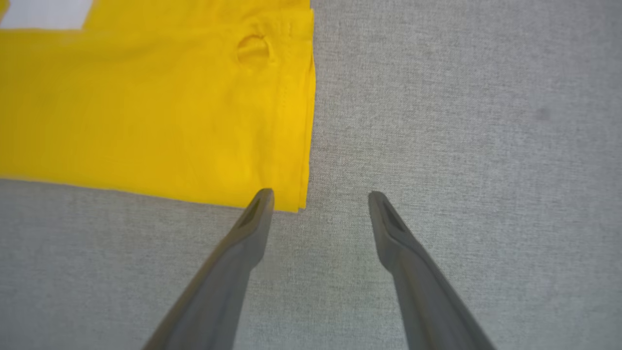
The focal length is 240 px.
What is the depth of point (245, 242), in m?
0.076
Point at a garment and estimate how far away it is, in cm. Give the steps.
Position in the image: (149, 112)
Edge pixels: (156, 31), (156, 195)
Size in the image = 195 - 31 = 164 px
Actual size ≈ 9.3 cm
Depth = focal length × actual size / size in the image = 240 × 9.3 / 164 = 13.6 cm
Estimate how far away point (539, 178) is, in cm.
13.7
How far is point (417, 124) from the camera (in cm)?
13.7
